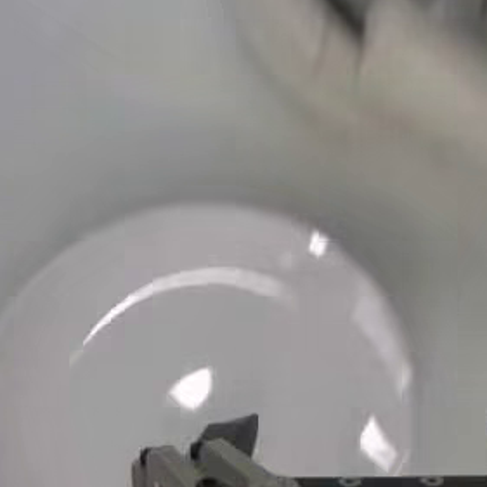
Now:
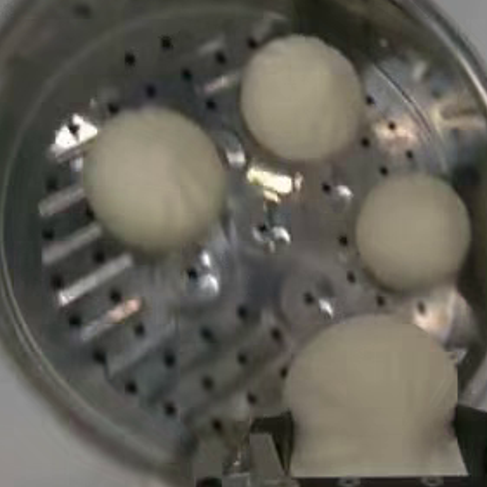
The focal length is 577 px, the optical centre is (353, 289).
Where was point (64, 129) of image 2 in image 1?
out of view
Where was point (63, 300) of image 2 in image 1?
out of view
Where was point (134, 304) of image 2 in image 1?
out of view
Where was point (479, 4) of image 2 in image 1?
out of view
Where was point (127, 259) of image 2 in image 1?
out of view
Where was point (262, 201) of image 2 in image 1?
out of view
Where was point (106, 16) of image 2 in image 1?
out of view
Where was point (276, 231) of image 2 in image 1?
out of view
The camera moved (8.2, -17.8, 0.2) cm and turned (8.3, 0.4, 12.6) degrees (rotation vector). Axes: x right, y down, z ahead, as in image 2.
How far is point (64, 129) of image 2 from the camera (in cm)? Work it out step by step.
Same point in image 1: out of view, so can't triangulate
Depth by eye ≈ 31.1 cm
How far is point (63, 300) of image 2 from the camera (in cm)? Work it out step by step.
Same point in image 1: out of view, so can't triangulate
Depth by eye ≈ 29.8 cm
